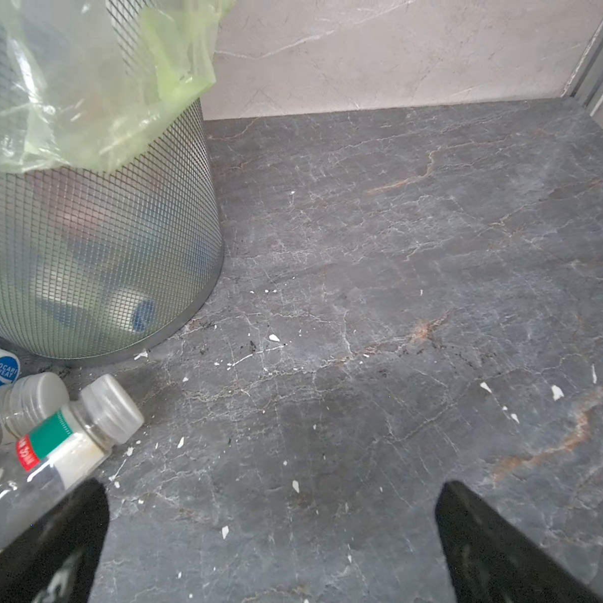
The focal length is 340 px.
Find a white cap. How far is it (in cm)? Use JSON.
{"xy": [115, 413], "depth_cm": 21.0}
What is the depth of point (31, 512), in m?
0.186
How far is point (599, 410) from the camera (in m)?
0.231
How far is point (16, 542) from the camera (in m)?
0.071
